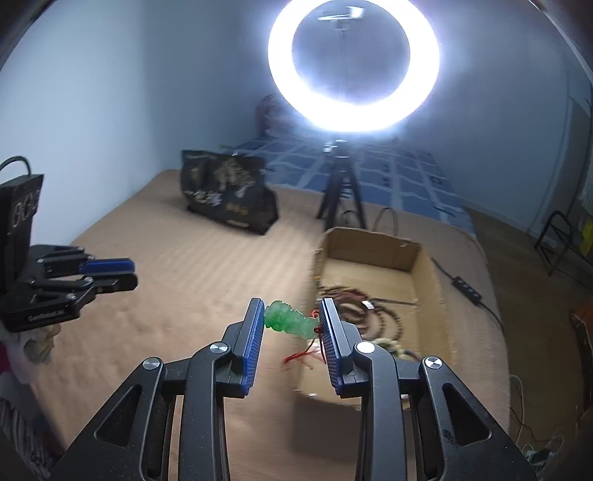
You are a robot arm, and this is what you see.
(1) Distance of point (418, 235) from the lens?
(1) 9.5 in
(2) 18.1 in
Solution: 2
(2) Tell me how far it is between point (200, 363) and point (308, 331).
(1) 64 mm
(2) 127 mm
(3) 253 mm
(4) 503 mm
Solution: 1
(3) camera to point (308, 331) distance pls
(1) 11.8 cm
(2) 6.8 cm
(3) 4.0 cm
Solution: 1
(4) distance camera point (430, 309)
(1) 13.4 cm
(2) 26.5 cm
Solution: 2
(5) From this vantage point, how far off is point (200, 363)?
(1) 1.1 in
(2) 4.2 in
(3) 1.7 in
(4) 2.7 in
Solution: 4
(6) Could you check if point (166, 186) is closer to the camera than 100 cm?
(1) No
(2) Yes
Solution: 2
